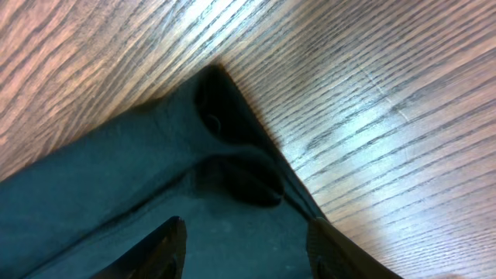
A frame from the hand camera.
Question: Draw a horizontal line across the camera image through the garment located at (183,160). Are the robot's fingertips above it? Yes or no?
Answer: no

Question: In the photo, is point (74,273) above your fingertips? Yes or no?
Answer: no

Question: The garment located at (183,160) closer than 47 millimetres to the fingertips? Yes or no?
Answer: no

